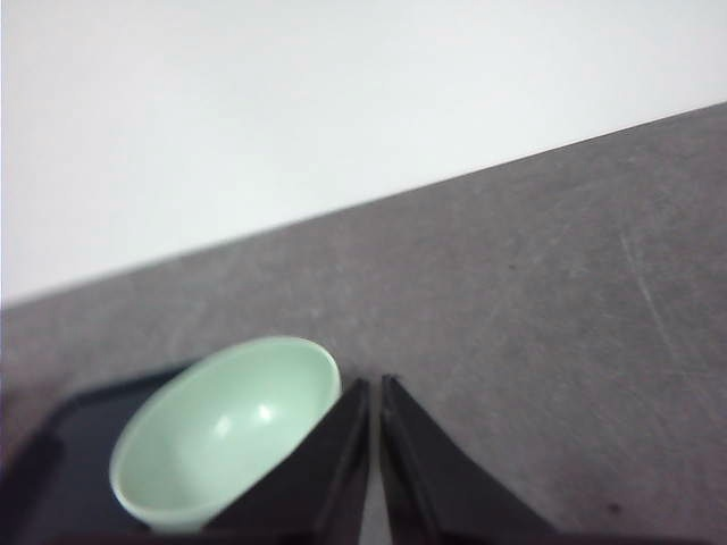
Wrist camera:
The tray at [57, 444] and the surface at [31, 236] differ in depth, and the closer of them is the tray at [57, 444].
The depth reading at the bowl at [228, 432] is 0.369 m.
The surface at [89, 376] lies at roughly 0.520 m from the camera.
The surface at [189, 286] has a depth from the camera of 0.656 m.
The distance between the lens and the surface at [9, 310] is 0.800 m.
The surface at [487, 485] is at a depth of 0.078 m.
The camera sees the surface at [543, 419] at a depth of 0.297 m.
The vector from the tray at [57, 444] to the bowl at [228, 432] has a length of 0.166 m.
